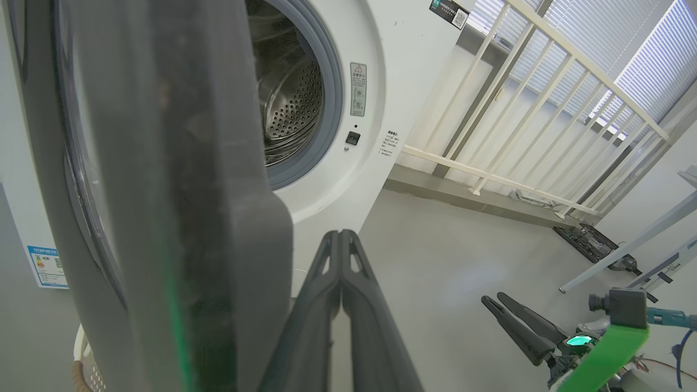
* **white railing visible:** yes
